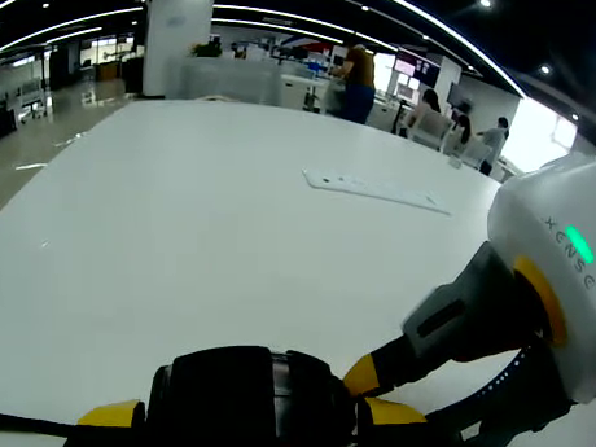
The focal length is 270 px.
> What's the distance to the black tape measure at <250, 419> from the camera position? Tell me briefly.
6 cm, roughly.
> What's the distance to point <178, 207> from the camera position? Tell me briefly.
29 cm, roughly.
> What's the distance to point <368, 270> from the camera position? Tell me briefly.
28 cm, roughly.
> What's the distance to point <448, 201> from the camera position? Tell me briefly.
56 cm, roughly.
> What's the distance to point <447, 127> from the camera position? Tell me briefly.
292 cm, roughly.
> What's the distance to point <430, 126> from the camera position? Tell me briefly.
293 cm, roughly.
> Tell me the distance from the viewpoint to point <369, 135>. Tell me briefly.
Somewhere near 87 cm.
